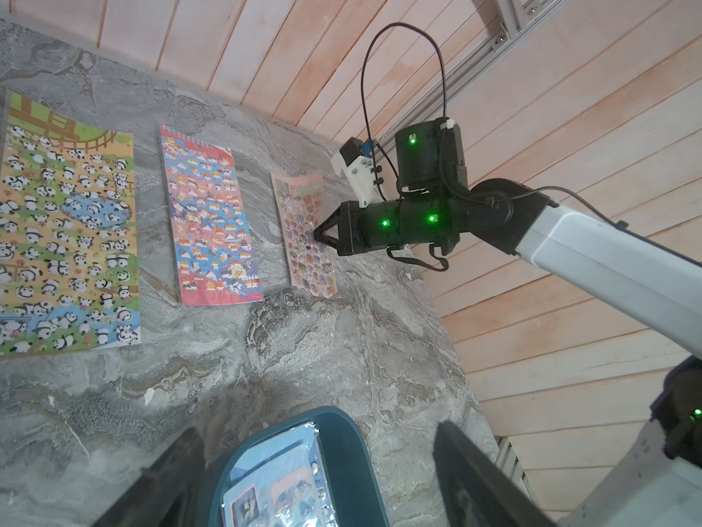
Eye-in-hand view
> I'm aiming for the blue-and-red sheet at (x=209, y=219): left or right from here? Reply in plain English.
Relative to my fingers, the blue-and-red sheet at (x=209, y=219) is on my left.
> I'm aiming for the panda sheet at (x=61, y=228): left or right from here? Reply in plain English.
Relative to my fingers, the panda sheet at (x=61, y=228) is on my left.
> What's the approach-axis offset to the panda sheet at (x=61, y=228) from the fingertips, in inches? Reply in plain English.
The panda sheet at (x=61, y=228) lies ahead of the gripper tips, along the gripper axis, by 7.0 inches.
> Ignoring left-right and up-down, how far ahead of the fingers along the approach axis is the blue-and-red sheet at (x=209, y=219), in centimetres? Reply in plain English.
In the gripper's forward direction, the gap from the tips to the blue-and-red sheet at (x=209, y=219) measures 28.1 centimetres.
